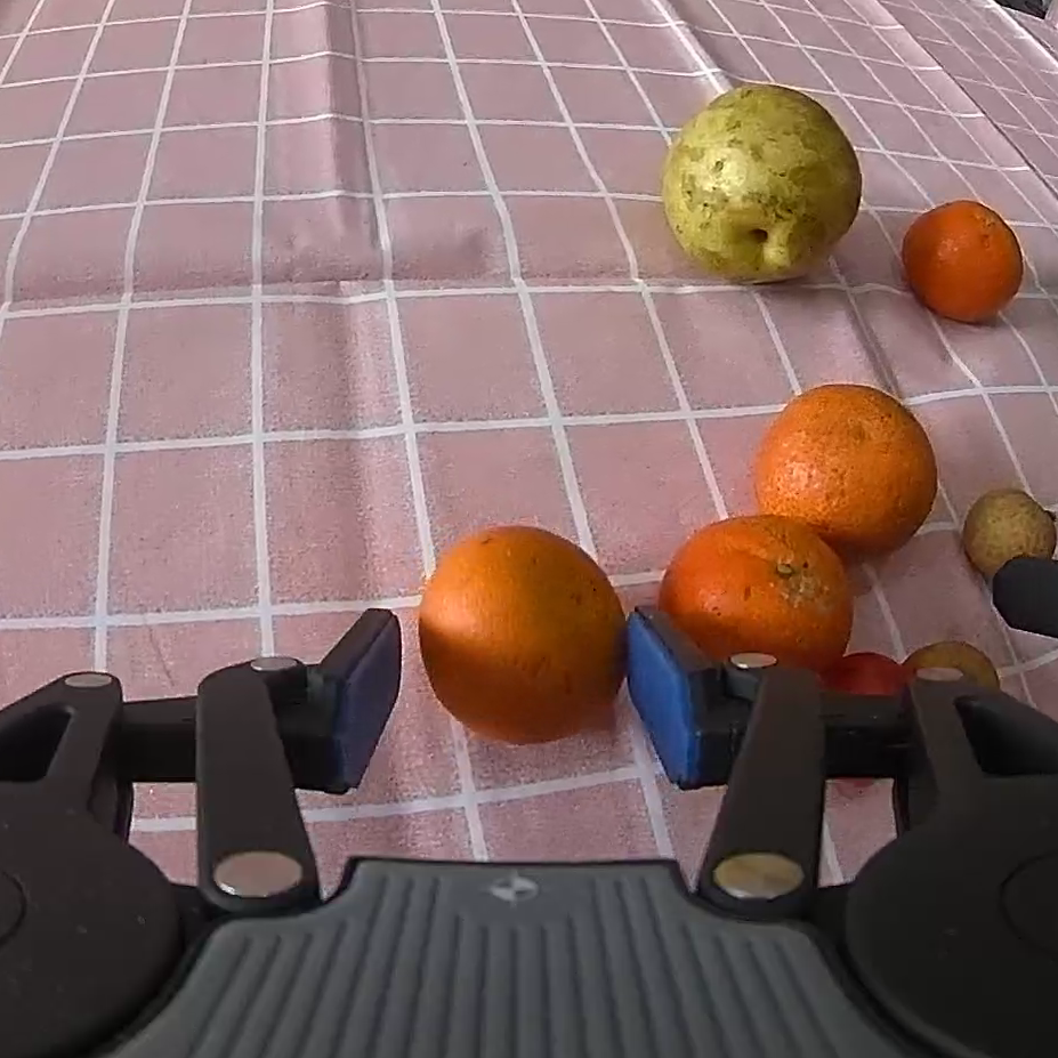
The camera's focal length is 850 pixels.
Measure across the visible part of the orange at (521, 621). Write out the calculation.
Real size ~ 4.0 cm
Opposite edges: (521, 525), (521, 743)
Size in pixels = 743 - 525 = 218 px
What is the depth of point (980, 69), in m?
0.454
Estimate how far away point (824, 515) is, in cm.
19.3
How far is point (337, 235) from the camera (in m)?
0.252
